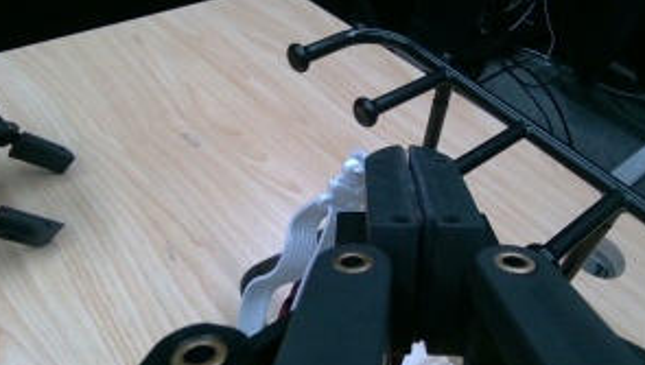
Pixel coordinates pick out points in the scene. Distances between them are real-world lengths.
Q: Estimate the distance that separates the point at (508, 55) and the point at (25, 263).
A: Roughly 183.9 cm in a straight line.
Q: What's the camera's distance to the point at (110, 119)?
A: Depth: 46.4 cm.
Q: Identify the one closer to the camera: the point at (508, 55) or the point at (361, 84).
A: The point at (361, 84) is the nearer one.
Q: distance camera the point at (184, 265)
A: About 35.6 cm from the camera.
